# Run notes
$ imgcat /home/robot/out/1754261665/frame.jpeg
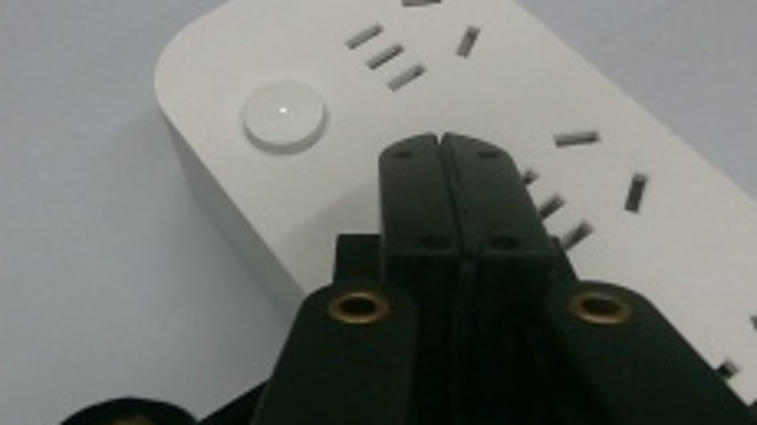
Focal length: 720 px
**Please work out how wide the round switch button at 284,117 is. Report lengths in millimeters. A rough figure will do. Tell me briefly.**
The estimated width of the round switch button at 284,117 is 14 millimetres.

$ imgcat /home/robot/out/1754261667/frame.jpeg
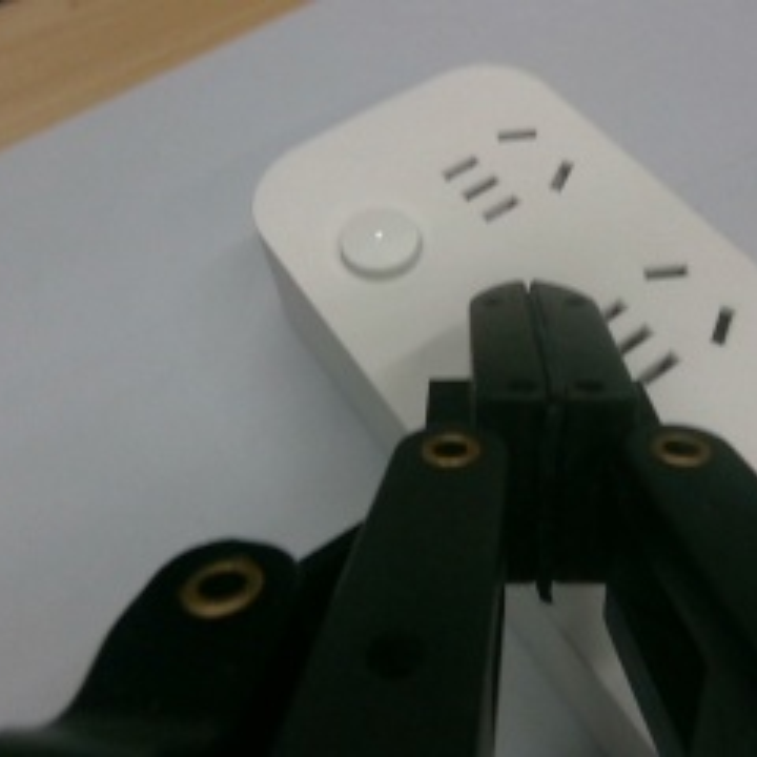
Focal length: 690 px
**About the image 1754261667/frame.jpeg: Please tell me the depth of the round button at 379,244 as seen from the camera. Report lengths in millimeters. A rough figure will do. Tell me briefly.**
The round button at 379,244 has a depth from the camera of 123 millimetres.

